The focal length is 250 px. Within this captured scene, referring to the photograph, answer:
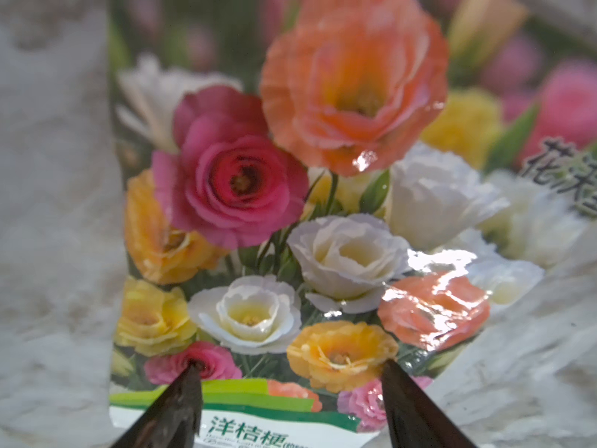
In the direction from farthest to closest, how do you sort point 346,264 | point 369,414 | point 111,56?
point 369,414, point 346,264, point 111,56

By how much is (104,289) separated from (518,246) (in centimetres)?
11.6

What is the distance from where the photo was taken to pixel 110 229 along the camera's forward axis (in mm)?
63

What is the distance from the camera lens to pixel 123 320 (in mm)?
77

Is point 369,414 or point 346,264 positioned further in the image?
point 369,414

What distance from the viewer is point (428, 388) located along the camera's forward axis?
9.6 cm

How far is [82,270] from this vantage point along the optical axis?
6.8 centimetres

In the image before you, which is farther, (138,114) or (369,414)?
(369,414)

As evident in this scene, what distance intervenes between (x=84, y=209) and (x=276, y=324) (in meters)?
0.059

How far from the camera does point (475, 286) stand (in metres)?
0.074

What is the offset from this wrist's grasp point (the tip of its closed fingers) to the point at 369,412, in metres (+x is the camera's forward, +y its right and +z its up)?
(0.007, 0.031, -0.018)

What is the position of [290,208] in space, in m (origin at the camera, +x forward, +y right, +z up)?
(0.061, -0.002, 0.003)

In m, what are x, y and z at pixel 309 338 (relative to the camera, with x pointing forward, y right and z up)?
(0.081, 0.003, -0.035)

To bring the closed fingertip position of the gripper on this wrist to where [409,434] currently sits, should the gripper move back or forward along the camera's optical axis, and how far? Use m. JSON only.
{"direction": "back", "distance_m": 0.021}

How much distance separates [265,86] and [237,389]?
0.095 meters

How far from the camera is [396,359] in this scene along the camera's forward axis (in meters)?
0.087

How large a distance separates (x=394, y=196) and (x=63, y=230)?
0.276ft

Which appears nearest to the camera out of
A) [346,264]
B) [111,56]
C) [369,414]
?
[111,56]

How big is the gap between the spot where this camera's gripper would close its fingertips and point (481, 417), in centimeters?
8.5

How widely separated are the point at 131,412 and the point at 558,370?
0.168 m

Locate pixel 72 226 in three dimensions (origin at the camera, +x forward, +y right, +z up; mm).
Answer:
(63, -58, -1)

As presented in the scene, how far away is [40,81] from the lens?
0.162 feet

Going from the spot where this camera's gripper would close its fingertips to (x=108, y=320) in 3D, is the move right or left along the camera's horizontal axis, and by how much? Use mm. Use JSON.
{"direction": "left", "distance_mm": 58}

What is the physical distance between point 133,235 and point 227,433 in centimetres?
9.4

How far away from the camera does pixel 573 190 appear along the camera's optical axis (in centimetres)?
6.2

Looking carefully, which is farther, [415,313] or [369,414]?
[369,414]

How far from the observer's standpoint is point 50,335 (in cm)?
7.9
